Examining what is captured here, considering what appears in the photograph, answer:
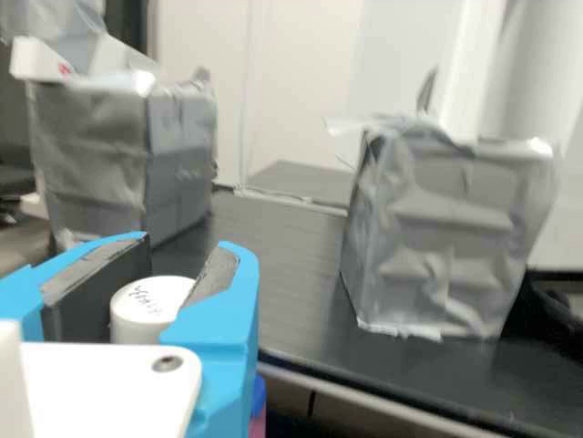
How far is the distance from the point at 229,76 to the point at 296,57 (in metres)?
0.180

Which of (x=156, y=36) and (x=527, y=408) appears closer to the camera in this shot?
(x=527, y=408)

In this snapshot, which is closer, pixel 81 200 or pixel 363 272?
pixel 363 272

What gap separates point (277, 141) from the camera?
101.0cm

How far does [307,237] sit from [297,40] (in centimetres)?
71.4

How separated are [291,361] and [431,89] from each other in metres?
0.185

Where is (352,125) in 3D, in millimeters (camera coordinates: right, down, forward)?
(36, -60, 254)

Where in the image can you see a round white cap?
(149, 306)

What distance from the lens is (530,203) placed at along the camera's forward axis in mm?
216

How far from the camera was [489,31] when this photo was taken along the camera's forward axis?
19.8 centimetres

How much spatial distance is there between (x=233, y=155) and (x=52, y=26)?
0.793m

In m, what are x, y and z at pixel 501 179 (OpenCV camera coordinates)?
(0.109, -0.021, 0.212)

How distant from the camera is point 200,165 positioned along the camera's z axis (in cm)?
34.0

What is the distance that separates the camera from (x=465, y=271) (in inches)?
9.04

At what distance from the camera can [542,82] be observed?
0.796 ft

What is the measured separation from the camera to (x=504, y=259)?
0.745 ft

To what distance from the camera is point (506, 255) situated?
0.743ft

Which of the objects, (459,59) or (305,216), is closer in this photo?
(459,59)
